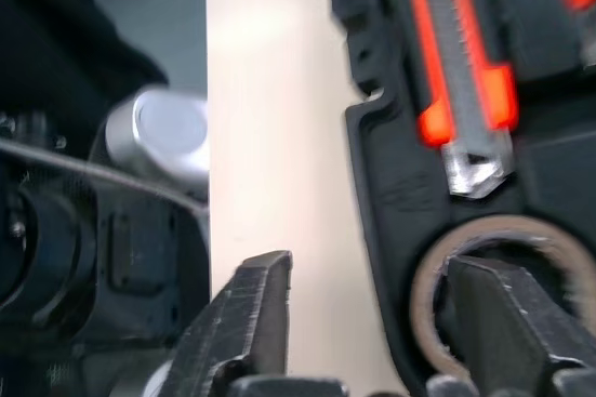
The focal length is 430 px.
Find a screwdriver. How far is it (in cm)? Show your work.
Location: (467, 121)
Endpoints: (432, 98), (515, 93)
Size in the image = √((515 - 432)² + (98 - 93)²) = 83 px
True size ≈ 2.5 cm
Depth = focal length × true size / size in the image = 430 × 2.5 / 83 = 13.0 cm
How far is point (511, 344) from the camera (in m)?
0.077
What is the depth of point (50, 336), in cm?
24.9
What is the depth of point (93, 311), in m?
0.264
